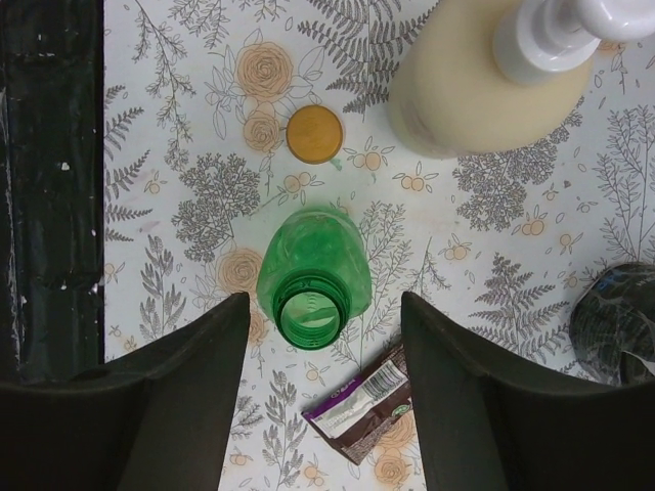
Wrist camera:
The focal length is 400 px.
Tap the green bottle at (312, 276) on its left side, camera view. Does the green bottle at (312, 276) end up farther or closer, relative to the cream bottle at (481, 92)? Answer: closer
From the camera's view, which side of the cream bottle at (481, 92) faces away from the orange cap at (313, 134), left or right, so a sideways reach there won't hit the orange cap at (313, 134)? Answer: right
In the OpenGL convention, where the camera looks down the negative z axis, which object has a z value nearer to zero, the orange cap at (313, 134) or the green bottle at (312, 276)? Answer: the green bottle
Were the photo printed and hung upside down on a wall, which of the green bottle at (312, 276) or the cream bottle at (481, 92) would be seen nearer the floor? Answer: the cream bottle
